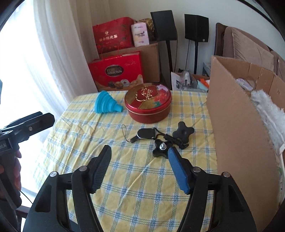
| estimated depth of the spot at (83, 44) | 48.7 cm. |
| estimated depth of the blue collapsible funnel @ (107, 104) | 28.0 cm. |
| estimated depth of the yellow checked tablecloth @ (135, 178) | 17.3 cm. |
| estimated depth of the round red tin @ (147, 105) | 22.7 cm. |
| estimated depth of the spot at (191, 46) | 71.5 cm. |
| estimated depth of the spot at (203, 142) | 19.7 cm. |
